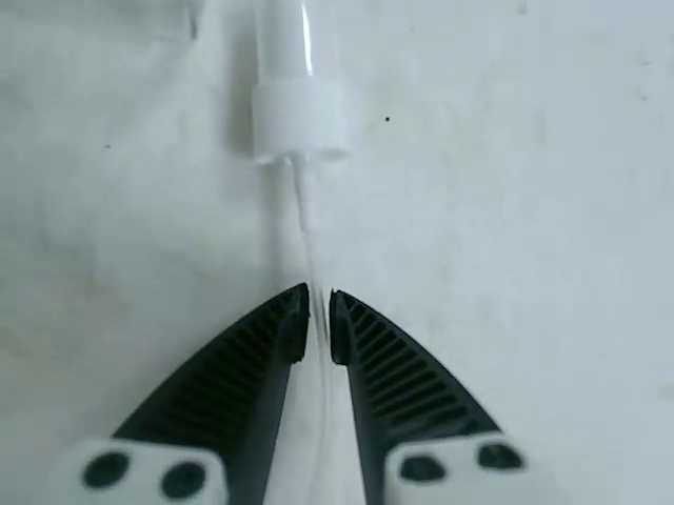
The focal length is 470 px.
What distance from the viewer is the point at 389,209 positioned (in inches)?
5.70

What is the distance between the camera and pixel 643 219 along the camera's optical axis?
17.1 centimetres

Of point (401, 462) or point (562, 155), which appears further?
point (562, 155)

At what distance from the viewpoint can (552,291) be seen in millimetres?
161

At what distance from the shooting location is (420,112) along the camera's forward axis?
0.478ft

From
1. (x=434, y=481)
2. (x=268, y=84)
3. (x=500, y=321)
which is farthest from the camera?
(x=500, y=321)

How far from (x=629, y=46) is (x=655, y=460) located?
0.497 feet

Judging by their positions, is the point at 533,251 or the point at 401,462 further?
the point at 533,251

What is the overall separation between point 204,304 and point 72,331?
3.4cm

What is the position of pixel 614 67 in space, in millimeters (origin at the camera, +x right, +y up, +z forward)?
(92, 64, 164)

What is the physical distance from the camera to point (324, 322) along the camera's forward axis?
0.141 m

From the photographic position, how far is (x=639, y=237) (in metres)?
0.170

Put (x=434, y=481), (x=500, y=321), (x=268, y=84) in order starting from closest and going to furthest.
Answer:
(x=434, y=481)
(x=268, y=84)
(x=500, y=321)

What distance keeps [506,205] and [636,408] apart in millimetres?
92

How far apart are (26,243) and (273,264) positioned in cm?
6.2

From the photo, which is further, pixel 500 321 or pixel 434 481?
pixel 500 321

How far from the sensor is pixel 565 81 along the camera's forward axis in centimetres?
15.9

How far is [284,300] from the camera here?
0.402 ft

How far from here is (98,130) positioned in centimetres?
12.2

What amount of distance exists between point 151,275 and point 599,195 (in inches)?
5.79

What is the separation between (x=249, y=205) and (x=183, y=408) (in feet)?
0.202

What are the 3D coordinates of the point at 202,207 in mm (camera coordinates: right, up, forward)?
(-40, 12, 131)

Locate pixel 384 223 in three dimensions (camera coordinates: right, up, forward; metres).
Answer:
(0.012, 0.009, 0.145)
